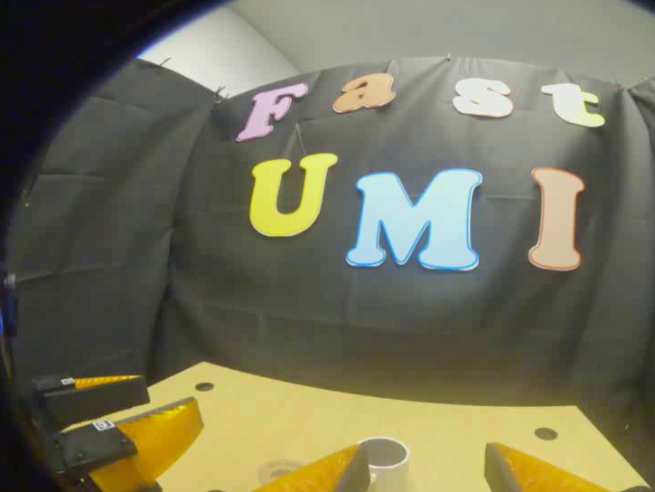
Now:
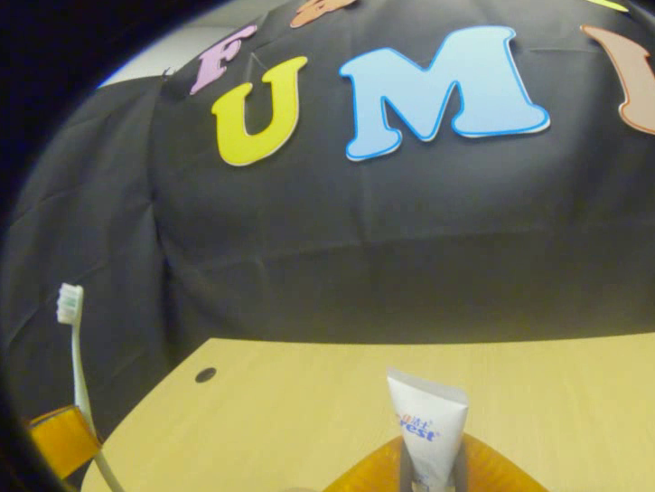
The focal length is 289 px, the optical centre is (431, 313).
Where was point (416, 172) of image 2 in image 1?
[388, 283]
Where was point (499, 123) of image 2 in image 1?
[446, 261]
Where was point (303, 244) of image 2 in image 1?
[300, 313]
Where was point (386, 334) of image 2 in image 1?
[343, 387]
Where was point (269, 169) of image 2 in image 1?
[286, 245]
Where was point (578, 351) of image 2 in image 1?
[469, 411]
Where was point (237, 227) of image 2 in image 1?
[251, 284]
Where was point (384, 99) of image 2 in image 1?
[380, 223]
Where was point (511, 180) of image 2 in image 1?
[445, 299]
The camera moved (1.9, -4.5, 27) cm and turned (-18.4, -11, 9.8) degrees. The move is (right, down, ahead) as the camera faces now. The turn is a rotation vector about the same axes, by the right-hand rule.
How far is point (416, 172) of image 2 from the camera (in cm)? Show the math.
Match in image 1: (388, 283)
Lens distortion: too large to triangulate
Depth by eye ≈ 44.3 cm
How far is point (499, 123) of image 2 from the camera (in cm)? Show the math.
Match in image 1: (446, 261)
Lens distortion: too large to triangulate
Depth by eye ≈ 37.8 cm
